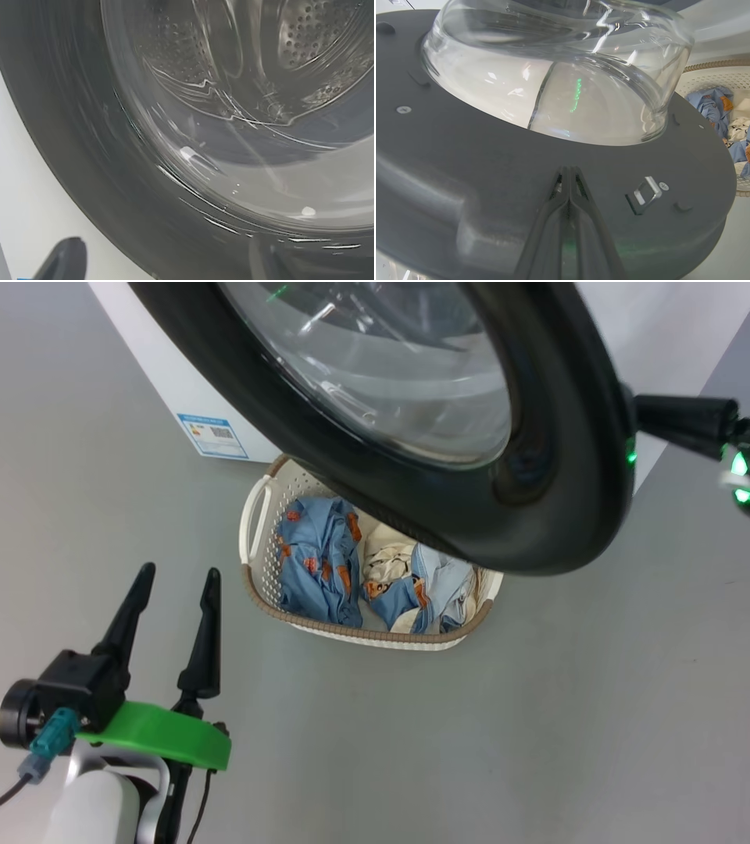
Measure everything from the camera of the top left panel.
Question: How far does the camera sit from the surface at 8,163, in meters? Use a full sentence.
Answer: The estimated depth of the surface at 8,163 from the camera is 0.420 meters.

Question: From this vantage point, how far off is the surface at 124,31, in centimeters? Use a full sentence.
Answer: The distance between the lens and the surface at 124,31 is 36.4 centimeters.

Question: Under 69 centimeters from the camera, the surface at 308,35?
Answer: Yep

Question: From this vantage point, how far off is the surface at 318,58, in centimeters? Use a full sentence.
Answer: The distance from the camera to the surface at 318,58 is 42.2 centimeters.

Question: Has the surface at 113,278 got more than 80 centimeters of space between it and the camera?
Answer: Nope

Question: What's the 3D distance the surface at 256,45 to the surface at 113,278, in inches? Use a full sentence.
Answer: The surface at 113,278 lies at a distance from the surface at 256,45 of about 12.3 inches.

